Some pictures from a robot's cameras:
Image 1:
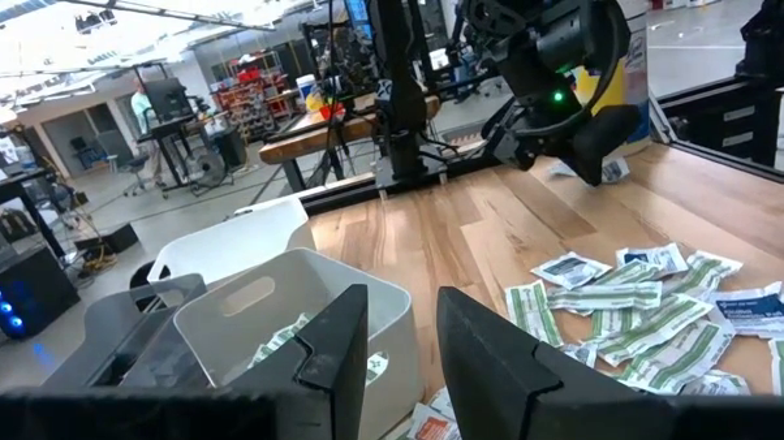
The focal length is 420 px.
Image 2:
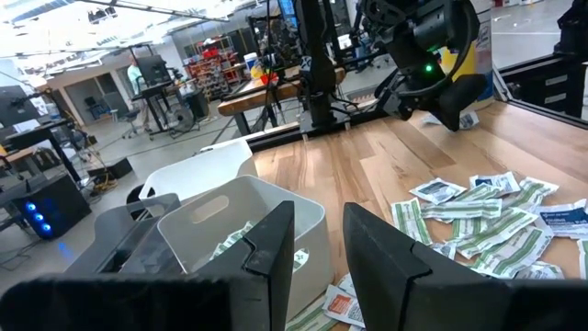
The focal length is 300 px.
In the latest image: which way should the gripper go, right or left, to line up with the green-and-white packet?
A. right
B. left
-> A.
